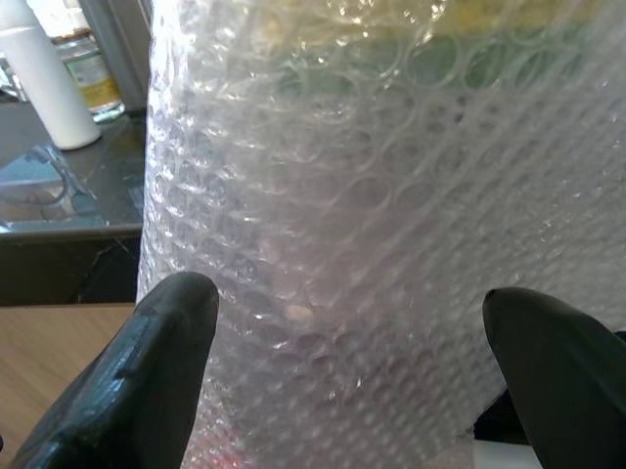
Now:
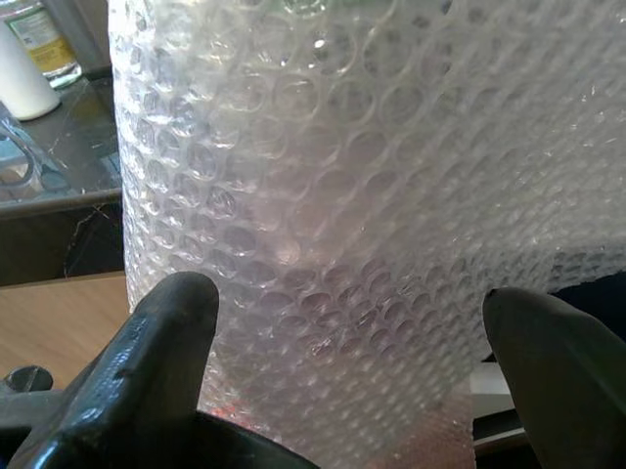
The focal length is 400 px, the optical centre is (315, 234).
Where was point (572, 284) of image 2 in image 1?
hidden
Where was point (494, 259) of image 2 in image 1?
hidden
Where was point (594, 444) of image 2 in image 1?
on the gripper
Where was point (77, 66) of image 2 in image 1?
[121, 105]
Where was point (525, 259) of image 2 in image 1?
hidden
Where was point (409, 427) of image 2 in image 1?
out of view
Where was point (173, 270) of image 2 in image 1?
hidden
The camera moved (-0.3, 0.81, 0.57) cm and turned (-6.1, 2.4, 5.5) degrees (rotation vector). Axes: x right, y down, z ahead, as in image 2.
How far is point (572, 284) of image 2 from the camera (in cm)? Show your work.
Match in image 1: hidden, so can't triangulate
Depth by eye ≈ 18.3 cm
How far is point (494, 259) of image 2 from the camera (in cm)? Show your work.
Match in image 1: hidden, so can't triangulate
Depth by eye ≈ 14.8 cm
